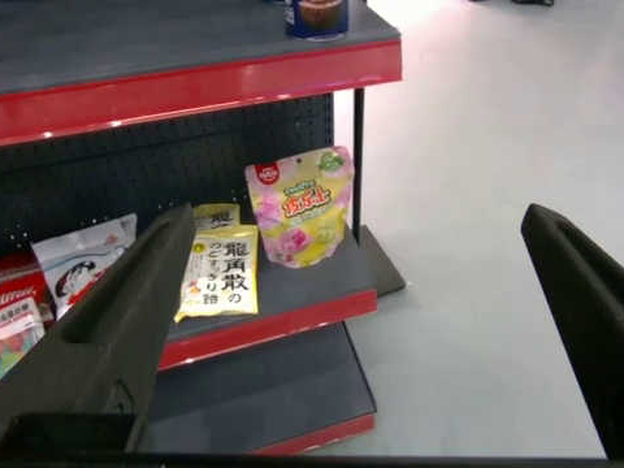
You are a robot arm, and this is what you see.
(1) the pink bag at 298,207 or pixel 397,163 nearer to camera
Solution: The pink bag at 298,207 is closest.
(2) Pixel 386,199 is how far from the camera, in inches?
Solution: I'd estimate 69.9 inches.
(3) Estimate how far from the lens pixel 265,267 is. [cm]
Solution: I'd estimate 79.9 centimetres.
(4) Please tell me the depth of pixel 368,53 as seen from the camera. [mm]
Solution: 440 millimetres from the camera.
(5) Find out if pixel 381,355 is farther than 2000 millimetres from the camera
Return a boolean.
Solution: false
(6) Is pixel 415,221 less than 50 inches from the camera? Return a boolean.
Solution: false
